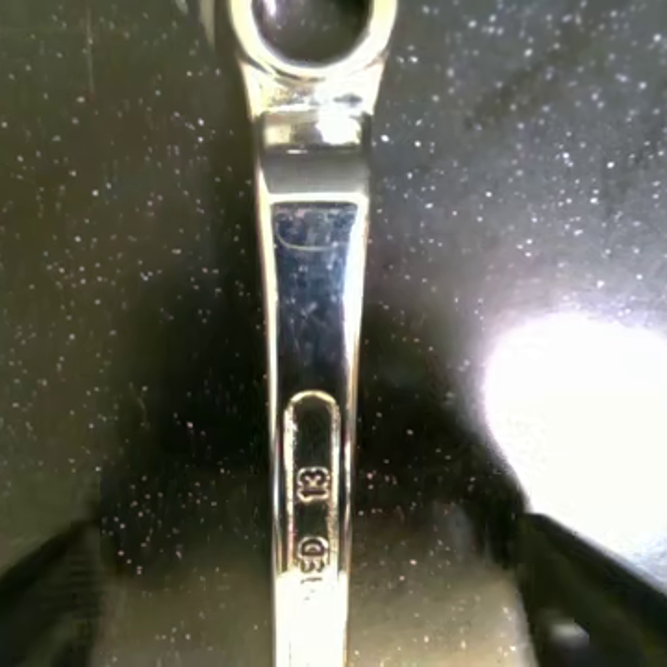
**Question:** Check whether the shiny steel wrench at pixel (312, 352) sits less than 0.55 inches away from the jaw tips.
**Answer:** no

